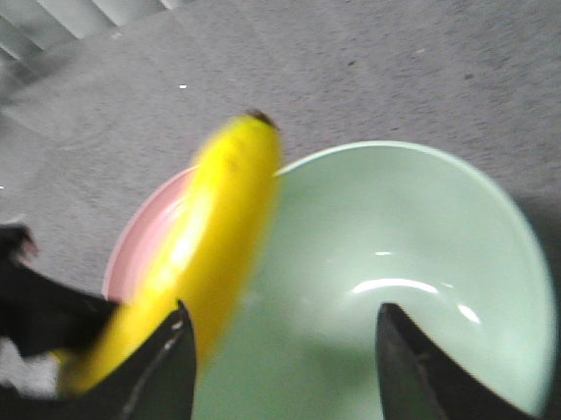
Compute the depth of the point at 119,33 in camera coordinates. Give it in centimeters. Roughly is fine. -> 95 centimeters
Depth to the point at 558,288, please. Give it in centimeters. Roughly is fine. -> 27 centimeters
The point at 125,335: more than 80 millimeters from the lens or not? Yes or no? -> Yes
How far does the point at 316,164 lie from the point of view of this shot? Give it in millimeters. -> 286 millimeters
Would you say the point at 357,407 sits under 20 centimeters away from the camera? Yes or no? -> No
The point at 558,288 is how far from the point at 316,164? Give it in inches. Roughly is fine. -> 6 inches
